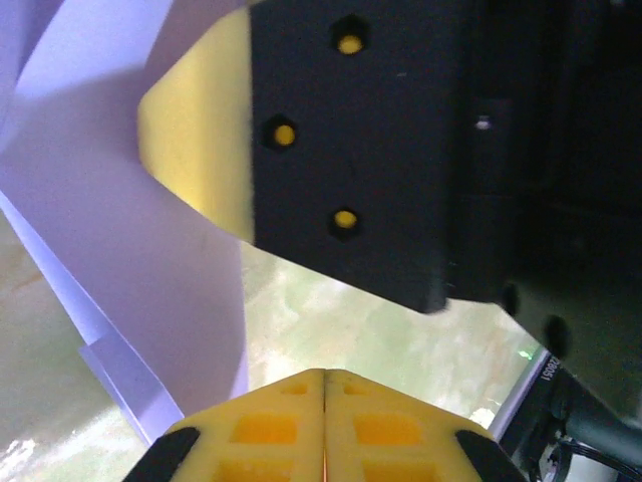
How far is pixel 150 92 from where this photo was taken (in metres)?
0.078

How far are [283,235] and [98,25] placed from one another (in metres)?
0.061

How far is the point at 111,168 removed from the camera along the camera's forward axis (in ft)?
0.284

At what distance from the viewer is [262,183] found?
0.064 metres

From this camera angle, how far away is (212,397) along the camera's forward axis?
112mm

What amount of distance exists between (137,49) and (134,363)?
0.240 feet

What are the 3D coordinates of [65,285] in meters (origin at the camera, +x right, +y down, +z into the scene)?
(-0.055, 0.010, 0.084)

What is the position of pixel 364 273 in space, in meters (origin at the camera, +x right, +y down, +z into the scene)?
(0.007, 0.005, 0.066)

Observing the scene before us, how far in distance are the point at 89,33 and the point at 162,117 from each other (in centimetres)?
2.5

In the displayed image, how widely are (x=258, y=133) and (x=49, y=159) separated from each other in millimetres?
48

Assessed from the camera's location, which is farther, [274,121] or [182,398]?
[182,398]

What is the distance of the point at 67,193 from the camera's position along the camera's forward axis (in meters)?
0.082

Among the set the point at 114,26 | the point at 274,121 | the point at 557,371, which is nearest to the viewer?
the point at 274,121

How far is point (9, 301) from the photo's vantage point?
7.8cm

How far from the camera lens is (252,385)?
0.121 m

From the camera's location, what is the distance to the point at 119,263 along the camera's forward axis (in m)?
0.091

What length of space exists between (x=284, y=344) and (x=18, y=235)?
3.04 inches

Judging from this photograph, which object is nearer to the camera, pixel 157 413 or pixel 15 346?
pixel 15 346

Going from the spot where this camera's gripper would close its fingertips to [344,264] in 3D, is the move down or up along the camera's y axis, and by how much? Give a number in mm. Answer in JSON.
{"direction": "up", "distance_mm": 26}

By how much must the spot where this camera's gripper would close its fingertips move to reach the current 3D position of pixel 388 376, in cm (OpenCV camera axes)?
(2.8, 2.7, 7.1)

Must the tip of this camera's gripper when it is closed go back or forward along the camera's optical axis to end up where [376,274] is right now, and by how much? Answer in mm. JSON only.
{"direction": "back", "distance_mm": 30}

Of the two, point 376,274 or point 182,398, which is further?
point 182,398

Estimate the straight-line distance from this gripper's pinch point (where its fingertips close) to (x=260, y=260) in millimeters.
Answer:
37

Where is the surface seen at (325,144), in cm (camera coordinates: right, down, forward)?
(0.1, -1.5, 6.0)

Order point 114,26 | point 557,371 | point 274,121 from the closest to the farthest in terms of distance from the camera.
point 274,121 → point 114,26 → point 557,371

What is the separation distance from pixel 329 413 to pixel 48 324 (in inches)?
2.47

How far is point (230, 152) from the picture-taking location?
64mm
